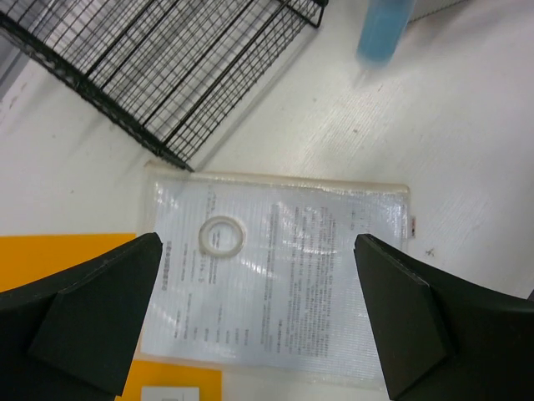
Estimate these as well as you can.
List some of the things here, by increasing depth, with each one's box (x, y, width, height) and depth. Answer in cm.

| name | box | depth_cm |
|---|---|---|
| document in plastic sleeve | [141, 180, 266, 199] | 38.5 |
| white plastic ring | [199, 216, 46, 41] | 38.5 |
| orange folder | [0, 233, 222, 168] | 41.8 |
| black wire basket | [0, 0, 328, 170] | 42.1 |

